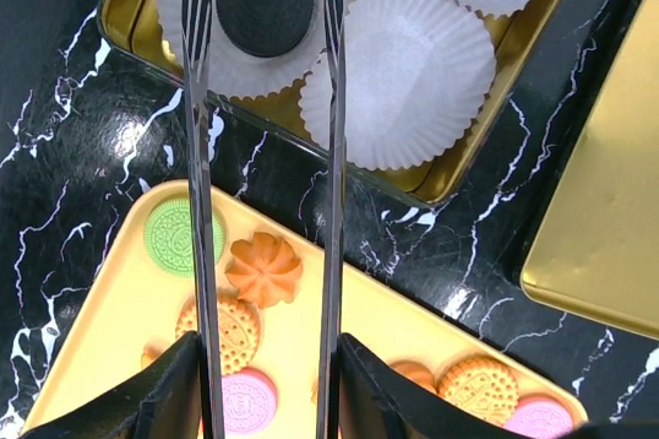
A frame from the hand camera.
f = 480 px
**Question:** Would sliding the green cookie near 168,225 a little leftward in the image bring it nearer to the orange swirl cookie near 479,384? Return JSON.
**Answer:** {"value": "no"}

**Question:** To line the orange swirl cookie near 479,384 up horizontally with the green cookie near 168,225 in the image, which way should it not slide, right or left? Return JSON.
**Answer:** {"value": "right"}

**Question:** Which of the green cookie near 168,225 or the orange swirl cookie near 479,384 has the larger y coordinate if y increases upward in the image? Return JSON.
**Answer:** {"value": "the green cookie"}

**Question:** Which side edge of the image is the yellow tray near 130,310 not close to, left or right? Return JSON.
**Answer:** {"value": "right"}

